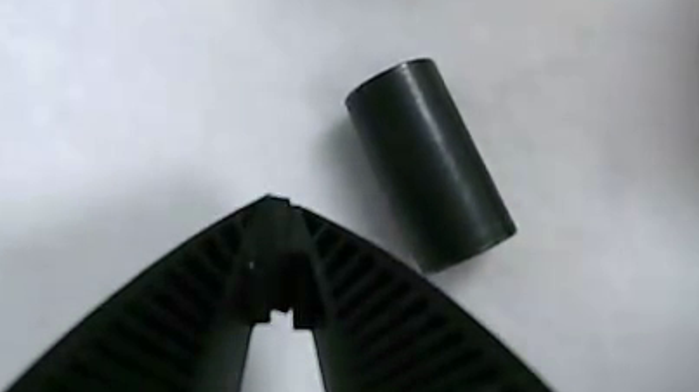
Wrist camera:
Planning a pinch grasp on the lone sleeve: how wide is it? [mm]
17 mm.
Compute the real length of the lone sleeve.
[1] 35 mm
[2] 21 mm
1
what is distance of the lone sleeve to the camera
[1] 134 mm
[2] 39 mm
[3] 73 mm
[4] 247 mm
1
